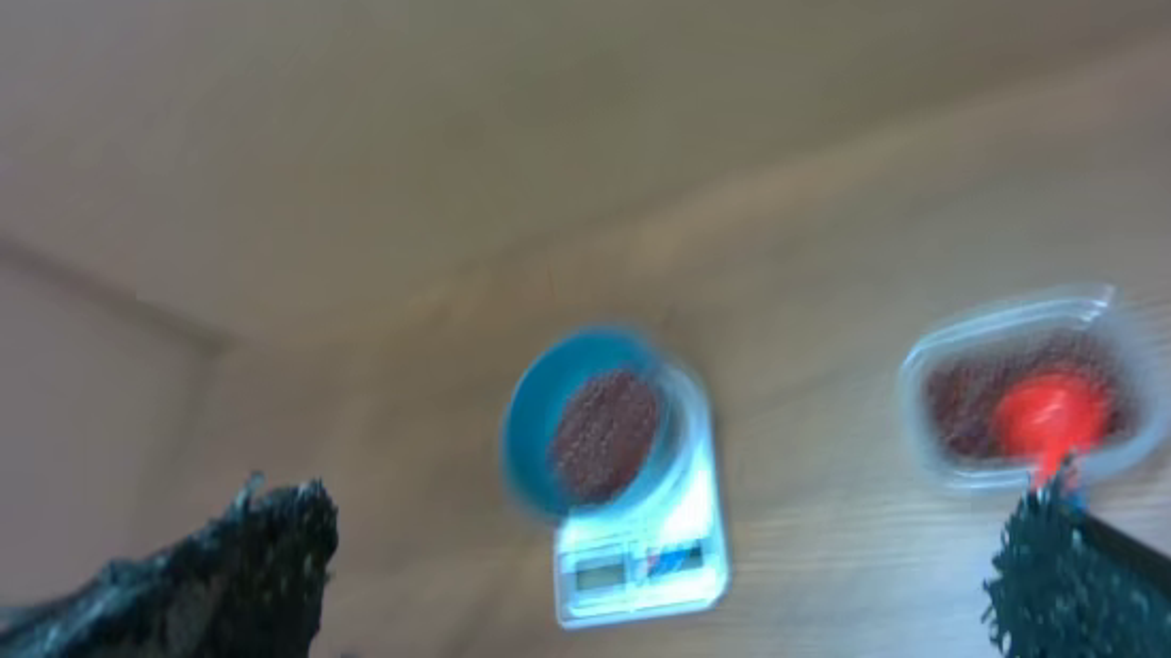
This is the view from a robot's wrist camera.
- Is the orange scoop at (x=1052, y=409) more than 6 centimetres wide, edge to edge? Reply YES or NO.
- YES
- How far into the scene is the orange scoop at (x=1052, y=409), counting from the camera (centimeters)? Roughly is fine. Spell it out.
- Forty-eight centimetres
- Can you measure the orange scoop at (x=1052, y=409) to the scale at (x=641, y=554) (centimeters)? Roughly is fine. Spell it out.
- Thirty-five centimetres
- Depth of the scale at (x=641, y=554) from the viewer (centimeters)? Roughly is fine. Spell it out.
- Sixty centimetres
